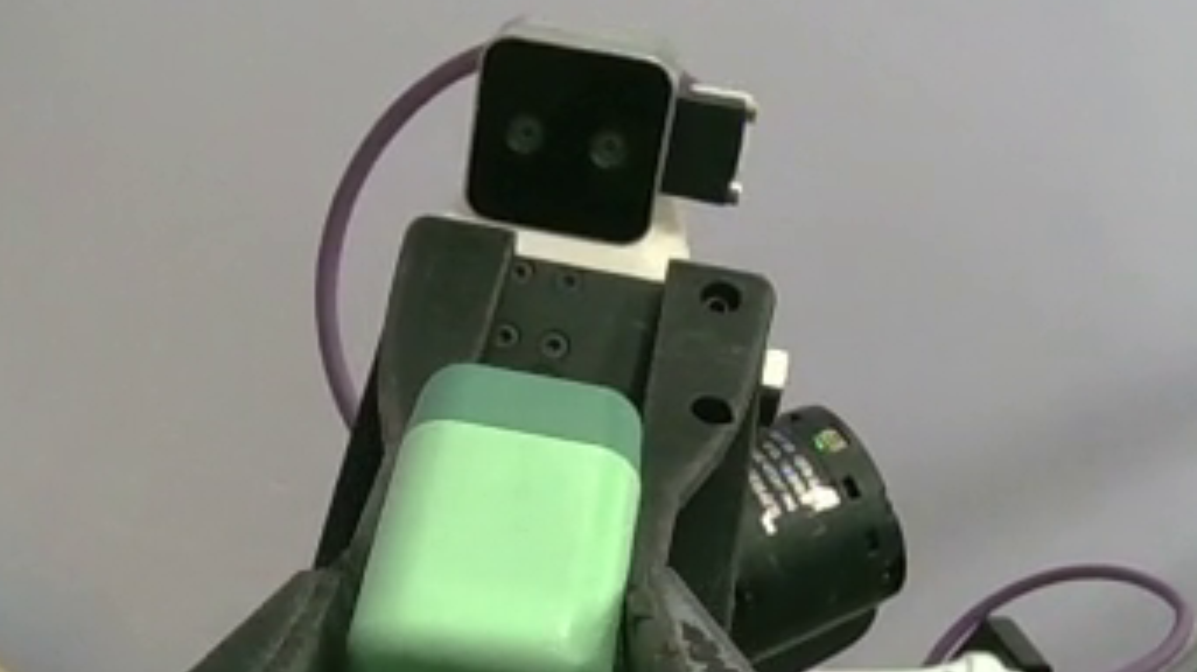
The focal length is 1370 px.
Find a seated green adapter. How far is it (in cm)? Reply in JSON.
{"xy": [484, 635], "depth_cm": 12.7}
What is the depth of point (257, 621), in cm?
12.5
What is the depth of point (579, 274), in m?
0.275
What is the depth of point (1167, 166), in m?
0.735
